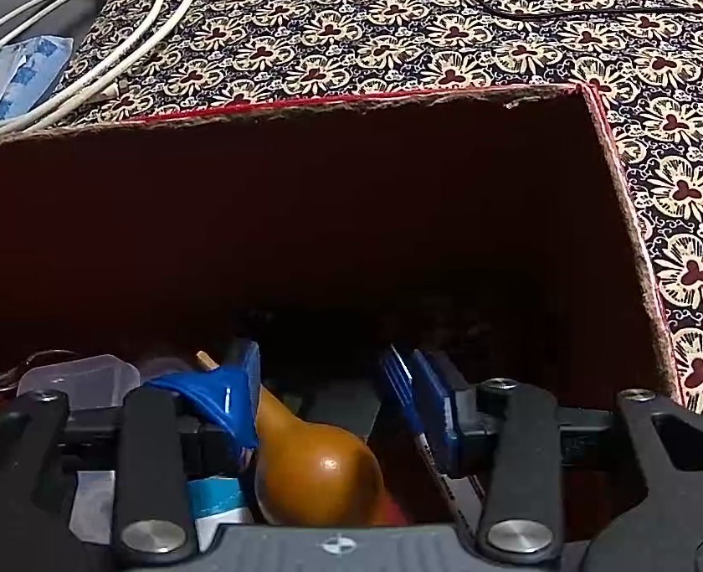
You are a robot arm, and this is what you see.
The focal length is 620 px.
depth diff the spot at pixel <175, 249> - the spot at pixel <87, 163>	30 mm.
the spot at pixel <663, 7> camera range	358 mm.
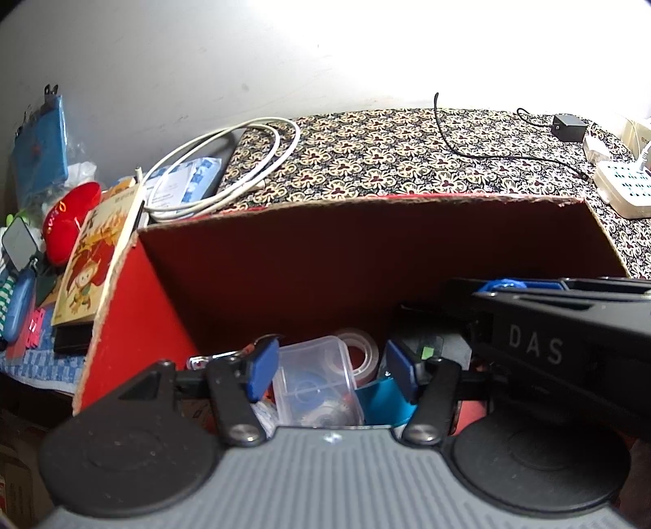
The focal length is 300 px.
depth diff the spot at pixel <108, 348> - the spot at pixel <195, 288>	-71 mm.
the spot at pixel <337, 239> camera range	169 mm.
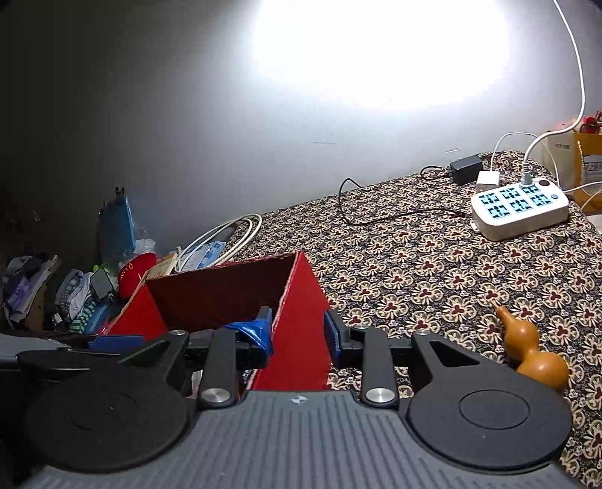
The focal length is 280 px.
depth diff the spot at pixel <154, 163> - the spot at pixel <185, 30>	241 mm.
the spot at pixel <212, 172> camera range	716 mm.
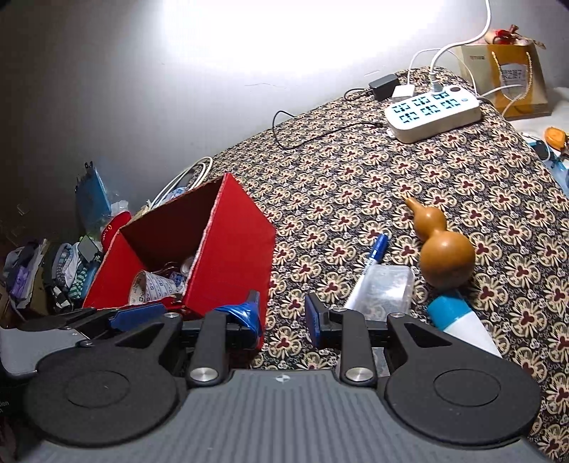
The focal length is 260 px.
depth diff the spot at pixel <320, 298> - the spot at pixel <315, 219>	-84 mm.
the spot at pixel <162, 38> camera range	495 mm.
